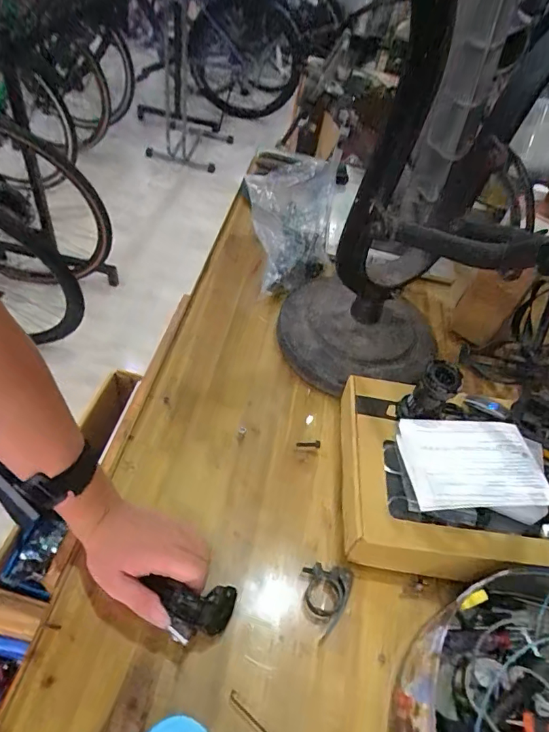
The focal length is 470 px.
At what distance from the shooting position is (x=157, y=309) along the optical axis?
6.516 feet

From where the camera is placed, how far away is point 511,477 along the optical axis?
1.655 feet

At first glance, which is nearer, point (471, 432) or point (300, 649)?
point (300, 649)

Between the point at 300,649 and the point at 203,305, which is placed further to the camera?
the point at 203,305

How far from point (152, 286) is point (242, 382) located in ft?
4.85

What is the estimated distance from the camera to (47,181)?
5.189 ft

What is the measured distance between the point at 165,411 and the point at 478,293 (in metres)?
0.58

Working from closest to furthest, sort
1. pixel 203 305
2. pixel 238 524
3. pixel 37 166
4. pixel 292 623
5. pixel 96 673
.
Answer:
pixel 96 673 < pixel 292 623 < pixel 238 524 < pixel 203 305 < pixel 37 166

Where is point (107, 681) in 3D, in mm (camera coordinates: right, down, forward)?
(-150, 283, 423)

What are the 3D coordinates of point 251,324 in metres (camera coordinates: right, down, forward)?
(-0.037, -0.068, 0.771)

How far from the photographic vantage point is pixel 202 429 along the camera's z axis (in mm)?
620

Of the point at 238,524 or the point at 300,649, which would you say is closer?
the point at 300,649

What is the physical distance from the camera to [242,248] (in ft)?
2.75

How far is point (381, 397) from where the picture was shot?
611 millimetres

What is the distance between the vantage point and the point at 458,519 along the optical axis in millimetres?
515

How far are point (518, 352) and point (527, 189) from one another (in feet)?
1.24

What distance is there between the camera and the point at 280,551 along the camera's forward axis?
1.706 feet

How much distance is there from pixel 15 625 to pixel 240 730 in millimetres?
249

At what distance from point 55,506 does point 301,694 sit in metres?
0.34

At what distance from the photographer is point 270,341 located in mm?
733

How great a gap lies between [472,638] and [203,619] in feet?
0.84

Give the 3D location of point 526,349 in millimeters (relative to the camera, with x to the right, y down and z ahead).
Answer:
(404, -27, 757)

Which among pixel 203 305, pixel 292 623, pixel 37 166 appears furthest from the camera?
pixel 37 166
